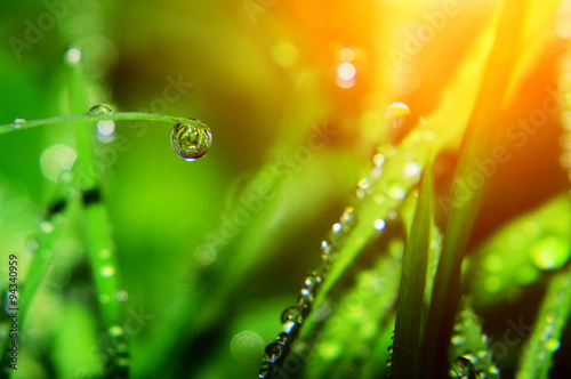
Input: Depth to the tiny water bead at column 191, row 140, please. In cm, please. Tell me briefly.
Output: Close to 5.1 centimetres.
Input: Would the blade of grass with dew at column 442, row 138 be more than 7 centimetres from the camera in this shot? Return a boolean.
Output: False
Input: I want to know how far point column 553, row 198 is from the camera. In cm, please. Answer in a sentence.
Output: Point column 553, row 198 sits about 5.8 centimetres away.
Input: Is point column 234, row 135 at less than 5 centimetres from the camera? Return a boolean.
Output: False
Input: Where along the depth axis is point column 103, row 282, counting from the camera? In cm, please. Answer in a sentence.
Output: I'd say 5.1 centimetres.
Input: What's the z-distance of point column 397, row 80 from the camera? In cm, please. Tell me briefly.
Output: Somewhere near 6.5 centimetres.
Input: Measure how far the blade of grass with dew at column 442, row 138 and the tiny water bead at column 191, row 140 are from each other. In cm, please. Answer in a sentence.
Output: I'd say 1.7 centimetres.
